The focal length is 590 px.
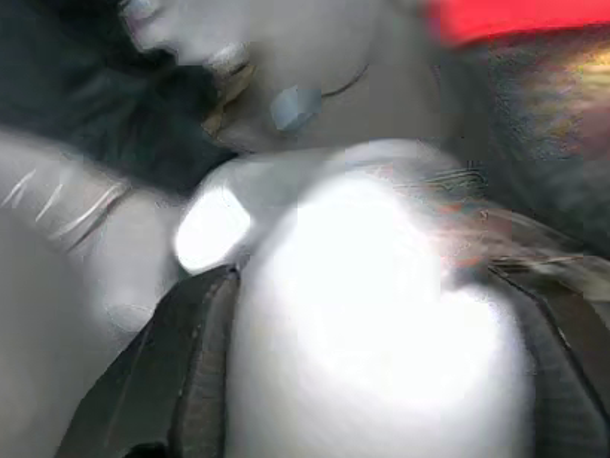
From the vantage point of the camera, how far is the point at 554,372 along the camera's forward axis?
0.073 m

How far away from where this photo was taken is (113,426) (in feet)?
0.215

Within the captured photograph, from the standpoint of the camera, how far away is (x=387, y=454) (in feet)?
0.251

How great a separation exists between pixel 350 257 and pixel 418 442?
27 mm

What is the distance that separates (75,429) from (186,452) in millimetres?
14

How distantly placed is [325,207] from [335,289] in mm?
16

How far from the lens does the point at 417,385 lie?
79 millimetres

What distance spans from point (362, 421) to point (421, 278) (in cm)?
2.2

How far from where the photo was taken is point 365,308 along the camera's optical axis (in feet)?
0.272

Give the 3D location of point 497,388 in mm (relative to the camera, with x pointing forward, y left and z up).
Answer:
(78, -25, -21)

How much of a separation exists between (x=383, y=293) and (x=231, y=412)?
2.8 cm

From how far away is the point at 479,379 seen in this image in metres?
0.078

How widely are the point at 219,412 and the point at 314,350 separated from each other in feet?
0.051

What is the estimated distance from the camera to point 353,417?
0.077m

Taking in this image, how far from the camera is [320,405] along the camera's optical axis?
77 mm

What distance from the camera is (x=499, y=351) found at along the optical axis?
0.079 m

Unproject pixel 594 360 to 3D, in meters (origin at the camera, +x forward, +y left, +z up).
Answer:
(0.071, -0.035, -0.016)

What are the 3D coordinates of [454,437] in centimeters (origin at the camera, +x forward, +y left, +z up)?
(7.7, -2.0, -2.7)
